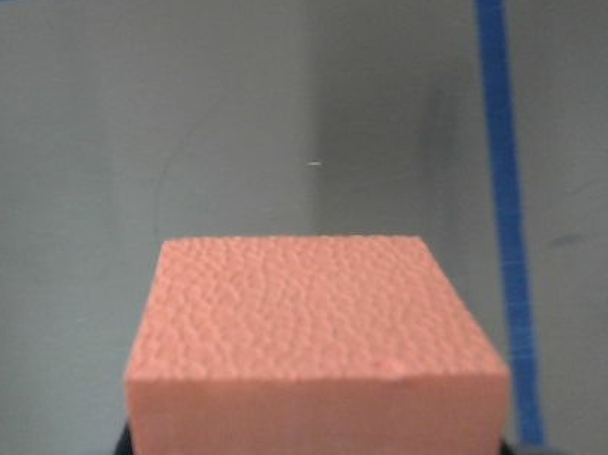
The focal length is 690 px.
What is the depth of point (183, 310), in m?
0.126
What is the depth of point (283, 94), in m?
0.249
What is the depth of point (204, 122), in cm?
25.2
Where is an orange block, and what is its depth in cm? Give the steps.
Pixel: (311, 373)
Edge pixels: (127, 375), (507, 375)
Size in pixels = 507 - 127 = 380 px
Actual size: about 6.0 cm
Depth = focal length * actual size / size in pixels = 690 * 6.0 / 380 = 10.9 cm
